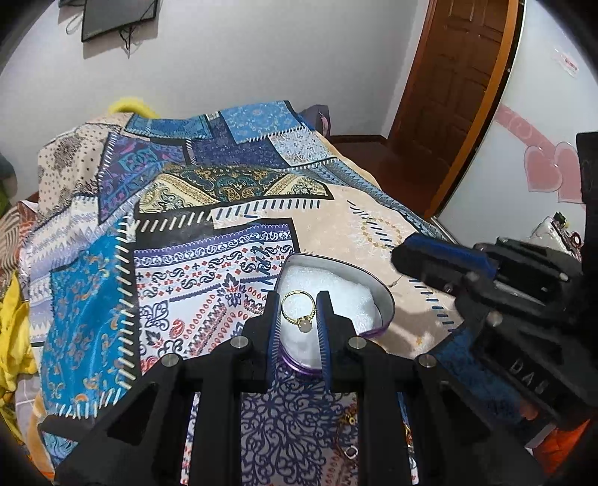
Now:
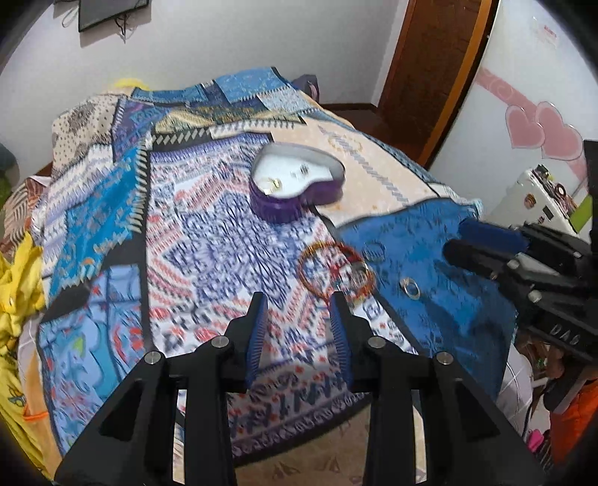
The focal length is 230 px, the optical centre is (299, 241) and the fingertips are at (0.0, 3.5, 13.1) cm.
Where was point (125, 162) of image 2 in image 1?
[102, 262]
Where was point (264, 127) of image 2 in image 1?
[282, 209]
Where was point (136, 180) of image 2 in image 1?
[119, 292]
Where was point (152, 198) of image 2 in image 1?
[142, 328]
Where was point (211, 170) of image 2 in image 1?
[215, 288]
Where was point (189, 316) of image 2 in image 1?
out of view
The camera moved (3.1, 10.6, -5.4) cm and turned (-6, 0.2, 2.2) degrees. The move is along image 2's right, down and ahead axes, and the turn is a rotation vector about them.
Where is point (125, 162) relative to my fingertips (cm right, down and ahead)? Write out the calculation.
Match in image 1: (102, 262)
Lens distortion: too large to triangulate
Depth by eye ≈ 21.1 cm
Right of the camera ≈ -21.5 cm
Down from the camera ≈ -9.8 cm
From the fingertips = (right, down, depth) − fingertips = (-21.5, -9.8, 21.1) − (0.0, 3.5, 13.1) = (-21.5, -13.3, 8.0) cm
If I closed now, would that point be between the fingertips? no
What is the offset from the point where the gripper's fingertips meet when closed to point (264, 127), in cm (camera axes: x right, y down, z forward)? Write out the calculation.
Match in image 1: (282, 209)
Lens distortion: too large to triangulate
Depth by eye ≈ 30.4 cm
Right of the camera ≈ -5.2 cm
Down from the camera ≈ -16.5 cm
From the fingertips = (right, down, depth) − fingertips = (-5.2, -16.5, 30.4) − (0.0, 3.5, 13.1) = (-5.2, -20.0, 17.3) cm
If I closed now, would that point be between the fingertips? no
